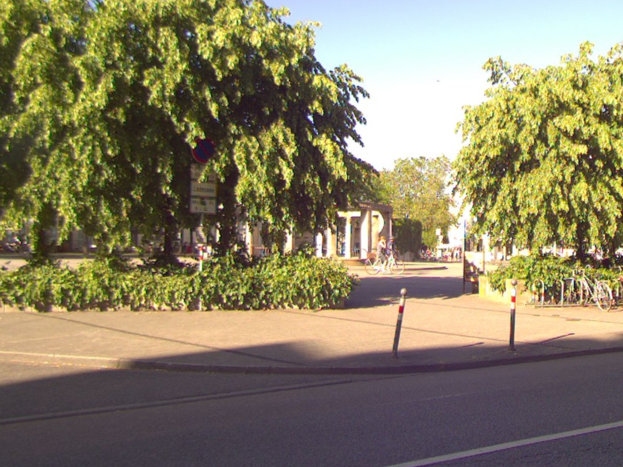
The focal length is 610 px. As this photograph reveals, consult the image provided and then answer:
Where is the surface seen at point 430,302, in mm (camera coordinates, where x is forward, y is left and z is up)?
(14722, -2904, -1627)

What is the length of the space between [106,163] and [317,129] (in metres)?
4.66

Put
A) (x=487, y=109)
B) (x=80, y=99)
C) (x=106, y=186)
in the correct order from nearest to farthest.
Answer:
(x=80, y=99)
(x=106, y=186)
(x=487, y=109)

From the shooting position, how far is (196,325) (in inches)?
448

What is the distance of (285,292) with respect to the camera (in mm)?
14197

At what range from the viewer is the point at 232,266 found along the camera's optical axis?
14607 millimetres

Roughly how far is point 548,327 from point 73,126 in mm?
9630

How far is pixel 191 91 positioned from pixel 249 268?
12.8 feet

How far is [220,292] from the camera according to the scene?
1408 cm

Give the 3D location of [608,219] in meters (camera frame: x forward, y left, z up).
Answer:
(14.42, -7.46, 0.35)

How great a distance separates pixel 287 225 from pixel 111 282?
3833mm

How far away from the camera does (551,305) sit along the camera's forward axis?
1409 centimetres

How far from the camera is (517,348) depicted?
29.2ft

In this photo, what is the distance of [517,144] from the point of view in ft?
50.4

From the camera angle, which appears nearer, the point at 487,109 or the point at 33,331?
the point at 33,331

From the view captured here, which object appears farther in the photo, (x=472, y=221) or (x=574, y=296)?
(x=472, y=221)

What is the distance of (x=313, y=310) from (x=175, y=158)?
4333mm

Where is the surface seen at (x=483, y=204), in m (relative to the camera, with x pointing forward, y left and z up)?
(17.11, -4.94, 0.79)

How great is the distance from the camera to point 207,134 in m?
14.2

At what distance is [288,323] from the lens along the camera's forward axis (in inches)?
449

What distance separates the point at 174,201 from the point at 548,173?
28.5ft

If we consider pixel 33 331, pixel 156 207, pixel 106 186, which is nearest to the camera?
pixel 33 331
